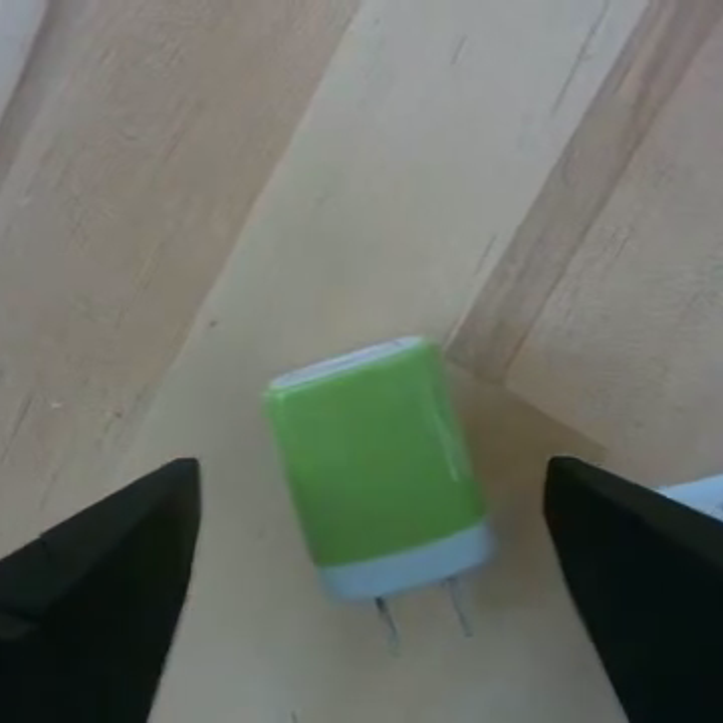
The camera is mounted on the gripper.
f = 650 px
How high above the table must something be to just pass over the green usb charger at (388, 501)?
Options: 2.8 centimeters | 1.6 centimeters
2.8 centimeters
